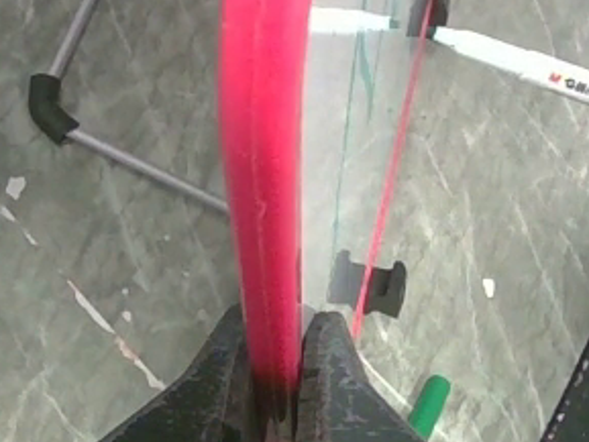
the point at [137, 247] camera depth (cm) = 33.4
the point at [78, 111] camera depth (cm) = 33.5
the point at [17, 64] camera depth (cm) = 32.5
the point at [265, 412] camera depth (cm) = 10.5
